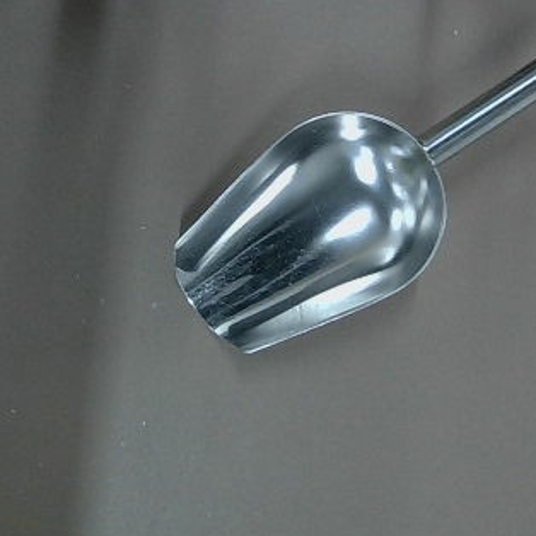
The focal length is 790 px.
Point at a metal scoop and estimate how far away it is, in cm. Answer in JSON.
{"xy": [330, 224], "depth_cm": 40.9}
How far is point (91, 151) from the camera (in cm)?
42.8
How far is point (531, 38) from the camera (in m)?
0.441
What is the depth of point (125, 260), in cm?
42.8
